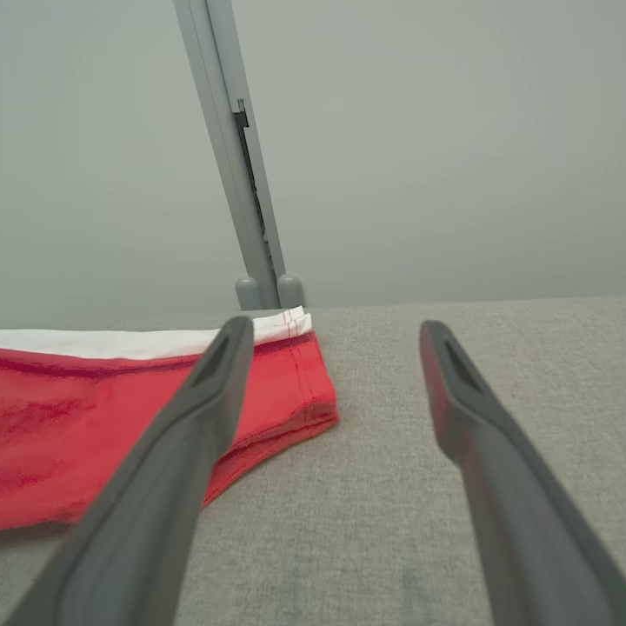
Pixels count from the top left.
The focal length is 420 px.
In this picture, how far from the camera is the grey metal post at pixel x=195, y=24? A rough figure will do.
20 inches
